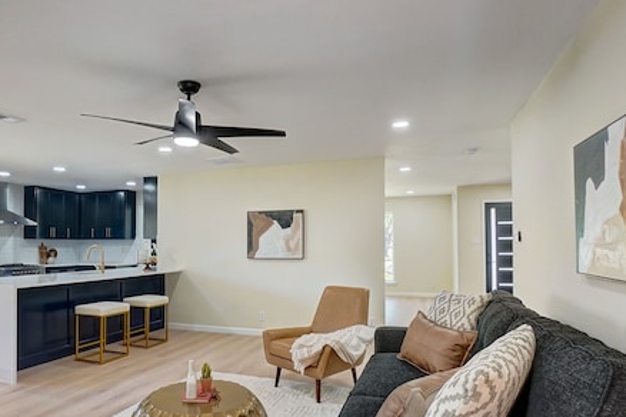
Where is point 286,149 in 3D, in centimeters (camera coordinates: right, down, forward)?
(-33, -69, 515)

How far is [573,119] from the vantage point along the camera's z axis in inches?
102

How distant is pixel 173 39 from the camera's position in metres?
2.40

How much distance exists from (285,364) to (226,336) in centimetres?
266

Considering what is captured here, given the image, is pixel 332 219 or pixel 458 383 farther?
pixel 332 219

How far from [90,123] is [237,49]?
210 cm

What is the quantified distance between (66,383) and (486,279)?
720cm

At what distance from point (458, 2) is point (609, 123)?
0.87m

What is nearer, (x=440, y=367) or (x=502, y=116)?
(x=440, y=367)

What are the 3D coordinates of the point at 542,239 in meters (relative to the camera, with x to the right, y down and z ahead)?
(1.55, 0.22, 3.15)

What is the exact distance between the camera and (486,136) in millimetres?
4824

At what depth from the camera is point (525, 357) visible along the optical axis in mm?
1502

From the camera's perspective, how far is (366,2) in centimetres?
215

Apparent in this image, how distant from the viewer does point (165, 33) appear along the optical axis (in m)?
2.34

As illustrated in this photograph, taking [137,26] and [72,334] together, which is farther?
[72,334]

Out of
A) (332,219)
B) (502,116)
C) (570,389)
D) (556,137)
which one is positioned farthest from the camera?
(332,219)

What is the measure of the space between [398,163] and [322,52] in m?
3.84

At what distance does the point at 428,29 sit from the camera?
244 cm

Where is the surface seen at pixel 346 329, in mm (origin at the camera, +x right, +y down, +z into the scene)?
(271, 1028, 3669)

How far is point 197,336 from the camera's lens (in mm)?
5888

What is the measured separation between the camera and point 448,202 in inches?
406

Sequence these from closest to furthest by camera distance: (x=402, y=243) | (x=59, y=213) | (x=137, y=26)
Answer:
(x=137, y=26), (x=59, y=213), (x=402, y=243)

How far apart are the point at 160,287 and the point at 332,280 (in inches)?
102
